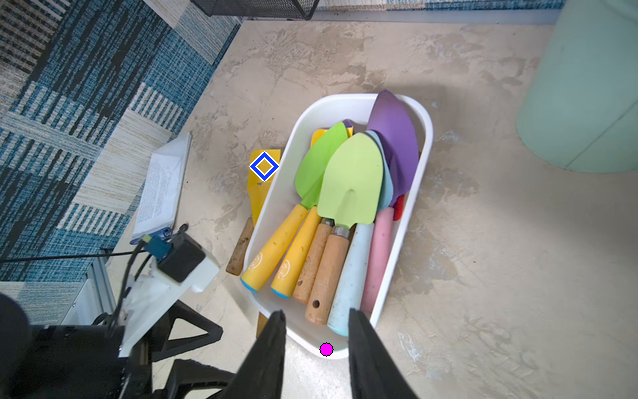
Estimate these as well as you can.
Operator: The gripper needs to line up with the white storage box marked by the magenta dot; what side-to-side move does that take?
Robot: 0.009 m to the right
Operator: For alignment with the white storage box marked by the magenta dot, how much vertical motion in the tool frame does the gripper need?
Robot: 0.113 m down
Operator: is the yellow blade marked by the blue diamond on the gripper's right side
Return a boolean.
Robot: false
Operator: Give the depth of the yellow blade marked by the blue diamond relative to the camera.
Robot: 0.370 m
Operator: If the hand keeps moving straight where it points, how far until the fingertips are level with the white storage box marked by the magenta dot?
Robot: 0.060 m
